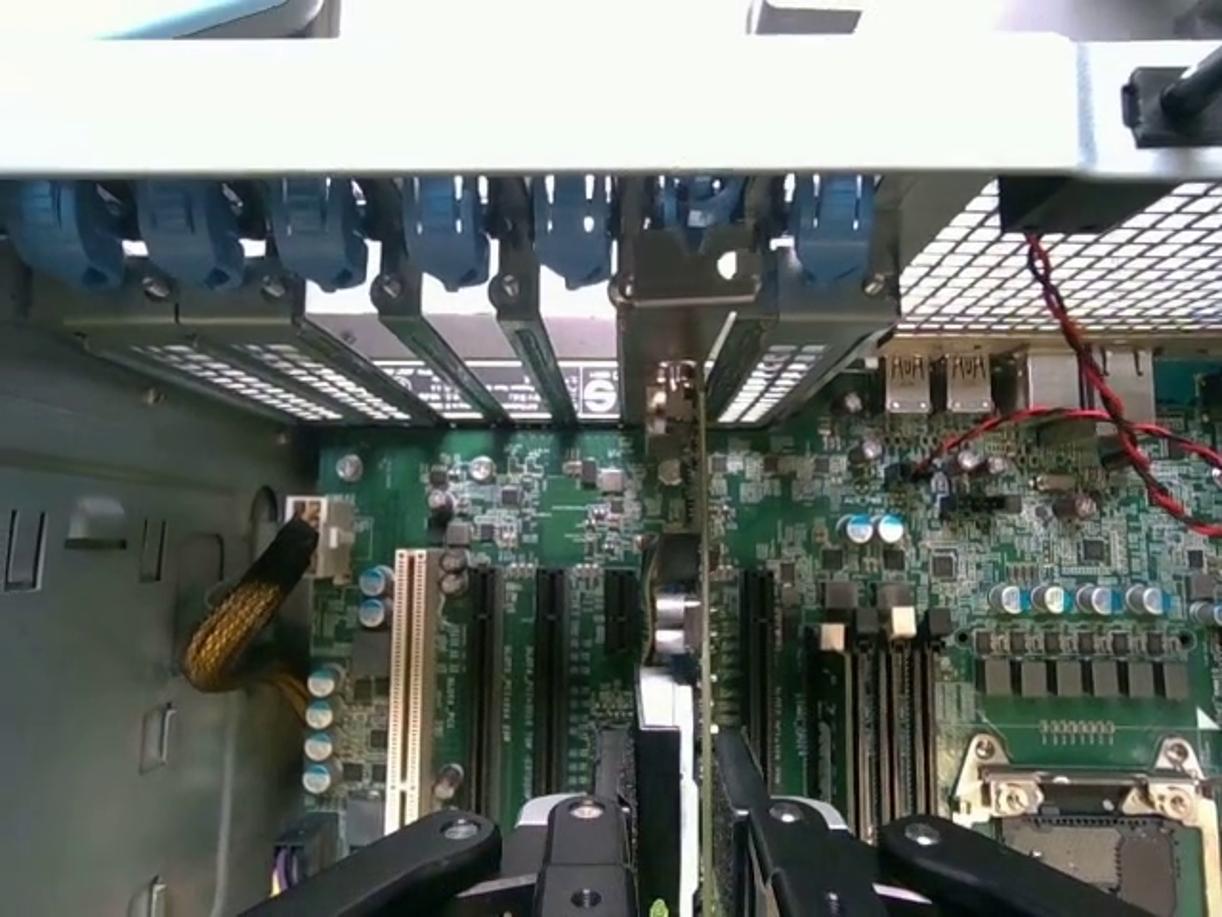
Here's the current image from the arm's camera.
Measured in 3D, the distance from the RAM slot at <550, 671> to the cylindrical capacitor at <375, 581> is 5.9 centimetres.
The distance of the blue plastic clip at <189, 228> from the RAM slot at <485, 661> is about 14.8 centimetres.
